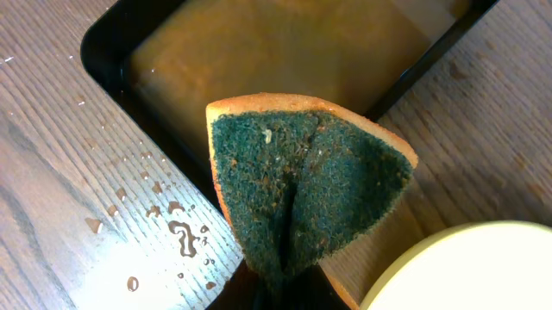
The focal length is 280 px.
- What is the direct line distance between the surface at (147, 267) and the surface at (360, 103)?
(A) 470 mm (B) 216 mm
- B
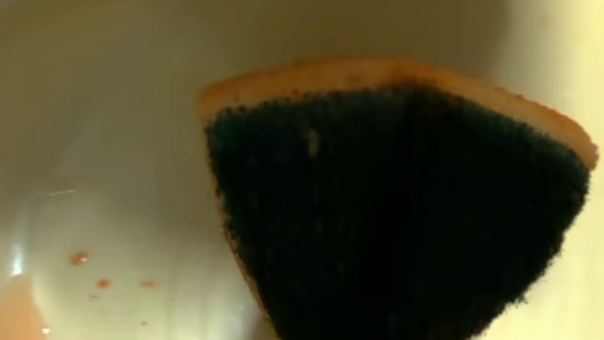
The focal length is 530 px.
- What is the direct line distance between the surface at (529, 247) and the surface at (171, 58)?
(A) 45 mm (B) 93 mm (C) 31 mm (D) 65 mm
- D
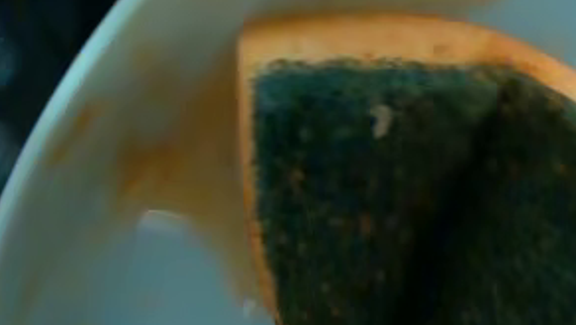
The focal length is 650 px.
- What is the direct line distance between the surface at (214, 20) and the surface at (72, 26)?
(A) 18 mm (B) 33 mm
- A
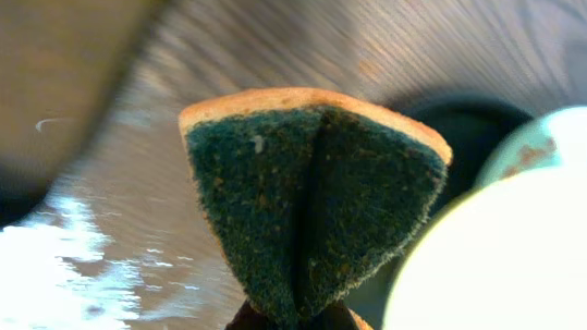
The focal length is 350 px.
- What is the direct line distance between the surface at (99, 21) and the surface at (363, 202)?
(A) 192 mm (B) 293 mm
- A
